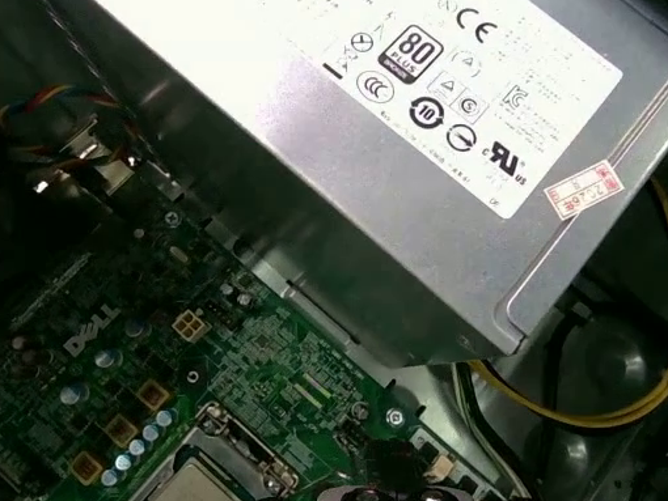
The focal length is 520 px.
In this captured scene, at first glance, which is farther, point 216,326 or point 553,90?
point 216,326

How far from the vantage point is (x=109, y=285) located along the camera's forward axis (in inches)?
9.13

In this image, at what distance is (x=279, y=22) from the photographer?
0.103 meters

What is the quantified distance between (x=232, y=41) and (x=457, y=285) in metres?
0.064

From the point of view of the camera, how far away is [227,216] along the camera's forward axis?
21.9cm

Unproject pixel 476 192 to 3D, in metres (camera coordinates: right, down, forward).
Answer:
(0.027, -0.011, 0.097)

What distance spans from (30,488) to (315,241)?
0.170m

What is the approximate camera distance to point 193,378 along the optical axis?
0.730ft

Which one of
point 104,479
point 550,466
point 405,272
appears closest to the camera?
point 405,272

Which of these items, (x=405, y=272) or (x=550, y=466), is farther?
(x=550, y=466)

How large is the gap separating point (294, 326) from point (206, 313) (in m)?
0.039

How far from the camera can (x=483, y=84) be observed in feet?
0.334

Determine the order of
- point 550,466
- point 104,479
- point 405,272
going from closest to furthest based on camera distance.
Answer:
point 405,272 < point 104,479 < point 550,466

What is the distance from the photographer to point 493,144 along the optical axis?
0.099 meters

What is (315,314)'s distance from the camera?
23.7cm

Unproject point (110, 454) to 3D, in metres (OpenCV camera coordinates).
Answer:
(-0.091, 0.083, 0.213)

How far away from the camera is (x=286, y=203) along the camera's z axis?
4.84 inches

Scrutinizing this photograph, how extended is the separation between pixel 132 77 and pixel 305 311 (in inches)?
5.16

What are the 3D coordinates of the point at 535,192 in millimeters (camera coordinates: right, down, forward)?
(38, -11, 97)

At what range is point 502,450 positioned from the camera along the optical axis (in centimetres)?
21.8

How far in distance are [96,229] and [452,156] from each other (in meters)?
0.163

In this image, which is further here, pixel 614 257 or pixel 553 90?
pixel 614 257

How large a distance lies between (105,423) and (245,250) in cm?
9.3
